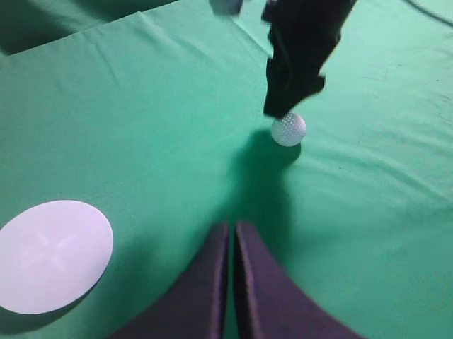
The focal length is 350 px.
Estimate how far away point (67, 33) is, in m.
0.619
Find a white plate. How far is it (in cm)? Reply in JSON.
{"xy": [49, 255], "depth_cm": 34.3}
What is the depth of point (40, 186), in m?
0.407
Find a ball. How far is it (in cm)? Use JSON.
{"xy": [289, 128], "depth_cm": 38.5}
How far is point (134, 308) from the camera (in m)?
0.311
